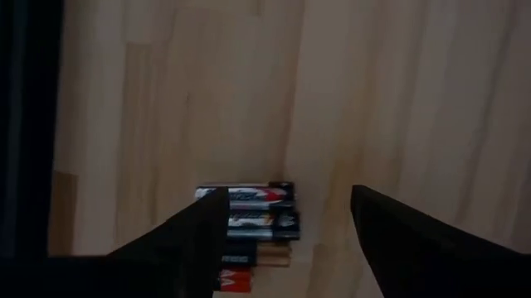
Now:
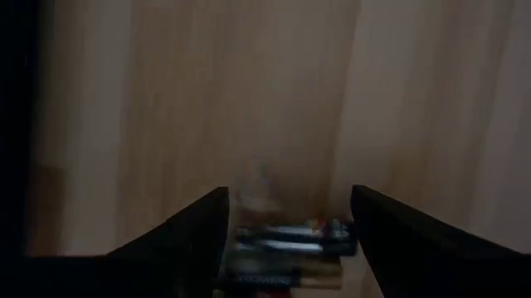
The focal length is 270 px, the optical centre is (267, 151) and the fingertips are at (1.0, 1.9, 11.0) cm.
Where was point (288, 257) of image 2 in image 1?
[246, 240]
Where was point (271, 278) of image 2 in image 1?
[233, 258]
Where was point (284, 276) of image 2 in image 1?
[244, 256]
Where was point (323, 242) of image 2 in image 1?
[273, 230]
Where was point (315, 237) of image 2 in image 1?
[267, 224]
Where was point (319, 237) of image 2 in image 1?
[269, 226]
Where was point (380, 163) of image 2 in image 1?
[323, 162]
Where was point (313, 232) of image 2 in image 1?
[265, 220]
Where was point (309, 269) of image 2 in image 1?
[264, 251]
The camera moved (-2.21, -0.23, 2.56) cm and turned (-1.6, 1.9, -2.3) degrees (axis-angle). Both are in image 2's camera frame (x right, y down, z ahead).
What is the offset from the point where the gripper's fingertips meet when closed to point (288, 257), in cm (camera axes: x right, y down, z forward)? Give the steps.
Match in image 1: (246, 240)
Lens distortion: small
Corrected for the turn = (246, 240) rotated by (1.6, -1.9, 2.3) degrees = (234, 231)
Shift in x = 234 - 288 = -54 px
Pixels from centre = 234 - 267 = -33 px
Depth = (focal length × move right - pixels from centre × move ahead) / shift = (270 × (-2.21) - (-33) × 2.56) / (-54) = (-596.7 - (-84.48)) / (-54) = -512.22 / (-54) = 9.5 cm
Right of the camera = (x - centre x) × depth / focal length = (288 - 267) × 9.5 / 270 = 0.7 cm
Down from the camera = (y - centre y) × depth / focal length = (257 - 151) × 9.5 / 270 = 3.7 cm
Offset = (right, down, depth) - fingertips = (0.7, 3.7, 9.5) - (1.0, 1.9, 11.0) = (-0.3, 1.8, -1.5) cm
Would closing now pinch that exact spot? maybe
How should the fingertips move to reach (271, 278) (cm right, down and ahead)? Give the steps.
Match in image 1: (233, 258)
Lens distortion: small
Corrected for the turn = (233, 258) rotated by (1.6, -1.9, 2.3) degrees = (220, 248)
Shift in x = 220 - 271 = -51 px
Pixels from centre = 220 - 267 = -47 px
Depth = (focal length × move right - pixels from centre × move ahead) / shift = (270 × (-2.21) - (-47) × 2.56) / (-51) = (-596.7 - (-120.32)) / (-51) = -476.38 / (-51) = 9.3 cm
Right of the camera = (x - centre x) × depth / focal length = (271 - 267) × 9.3 / 270 = 0.1 cm
Down from the camera = (y - centre y) × depth / focal length = (278 - 151) × 9.3 / 270 = 4.4 cm
Offset = (right, down, depth) - fingertips = (0.1, 4.4, 9.3) - (1.0, 1.9, 11.0) = (-0.9, 2.5, -1.7) cm
Would closing now pinch that exact spot? no
